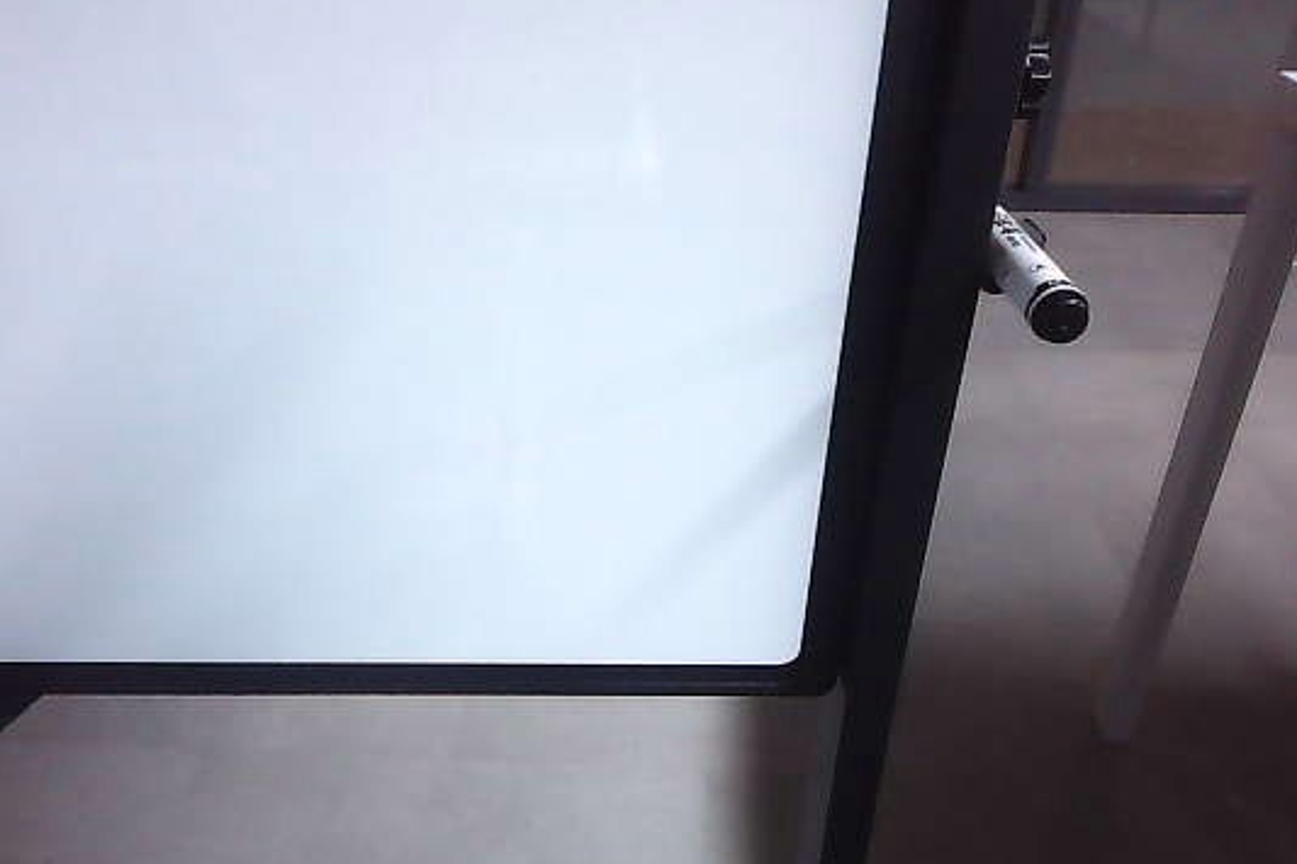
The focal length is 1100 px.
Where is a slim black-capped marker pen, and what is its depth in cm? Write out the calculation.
Location: (1035, 283)
Edge pixels: (1008, 297), (1052, 259)
Apparent size = sqrt((1052 - 1008)^2 + (297 - 259)^2) = 58 px
Actual size ≈ 1.7 cm
Depth = focal length * actual size / apparent size = 1100 * 1.7 / 58 = 32.2 cm
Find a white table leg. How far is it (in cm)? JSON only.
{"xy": [1217, 414], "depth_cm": 116.8}
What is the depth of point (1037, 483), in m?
1.917
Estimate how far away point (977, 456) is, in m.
2.003
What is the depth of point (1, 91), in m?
0.326
